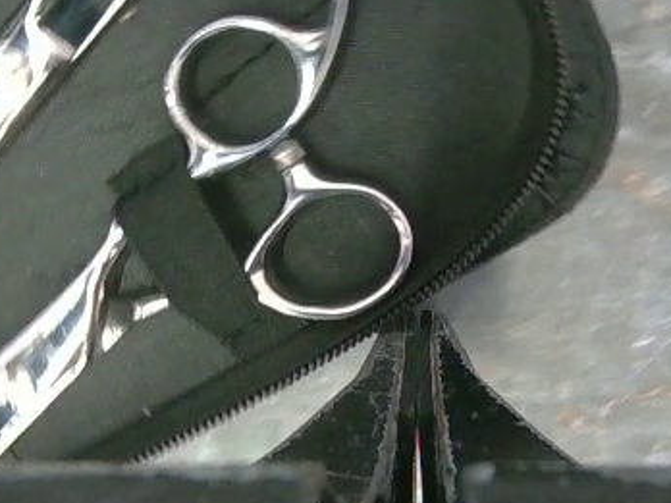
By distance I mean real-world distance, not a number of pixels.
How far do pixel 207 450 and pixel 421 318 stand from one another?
5.6cm

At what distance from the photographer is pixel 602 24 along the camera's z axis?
0.133 metres

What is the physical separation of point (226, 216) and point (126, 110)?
0.089ft

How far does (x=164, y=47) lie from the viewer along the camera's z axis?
144mm

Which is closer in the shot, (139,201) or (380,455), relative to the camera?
(380,455)

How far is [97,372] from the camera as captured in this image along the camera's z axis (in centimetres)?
16.3

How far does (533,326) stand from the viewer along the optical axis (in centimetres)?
15.2

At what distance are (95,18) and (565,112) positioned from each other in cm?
9.0

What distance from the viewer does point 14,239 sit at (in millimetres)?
156

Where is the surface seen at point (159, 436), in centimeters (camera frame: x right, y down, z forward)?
(-3.7, 3.9, 16.5)

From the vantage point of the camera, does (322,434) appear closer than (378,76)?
Yes

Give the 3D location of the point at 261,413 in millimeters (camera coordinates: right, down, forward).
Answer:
(-15, 34, 163)

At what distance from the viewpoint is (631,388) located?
0.511 feet

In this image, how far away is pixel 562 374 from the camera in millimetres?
155

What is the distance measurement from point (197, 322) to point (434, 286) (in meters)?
0.049

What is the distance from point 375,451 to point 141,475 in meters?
0.050

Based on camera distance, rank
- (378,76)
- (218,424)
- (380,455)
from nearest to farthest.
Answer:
(380,455) < (378,76) < (218,424)

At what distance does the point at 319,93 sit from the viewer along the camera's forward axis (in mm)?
145

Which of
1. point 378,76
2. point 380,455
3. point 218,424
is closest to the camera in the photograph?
point 380,455

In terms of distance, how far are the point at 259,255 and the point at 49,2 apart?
60mm

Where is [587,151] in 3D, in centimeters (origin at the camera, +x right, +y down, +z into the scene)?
(4.9, -1.9, 14.1)

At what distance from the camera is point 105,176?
15.1 centimetres
